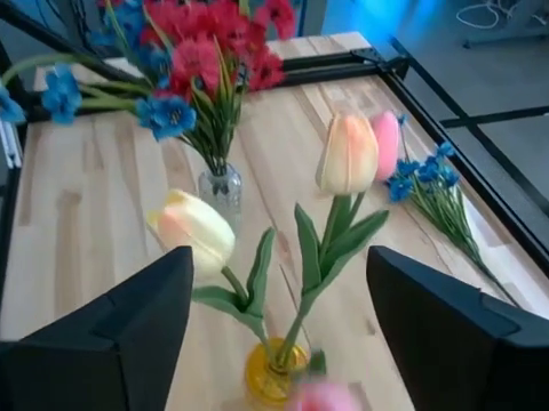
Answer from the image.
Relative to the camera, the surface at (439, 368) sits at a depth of 7.6 cm.
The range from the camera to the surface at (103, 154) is 62.0 cm.
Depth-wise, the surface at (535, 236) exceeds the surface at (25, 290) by 10.9 cm.
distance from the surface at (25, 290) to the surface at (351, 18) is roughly 292.2 cm
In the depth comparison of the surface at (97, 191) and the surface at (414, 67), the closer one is the surface at (97, 191).
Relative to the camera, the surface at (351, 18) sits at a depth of 279.6 cm.
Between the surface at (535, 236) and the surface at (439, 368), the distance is 60.9 cm.
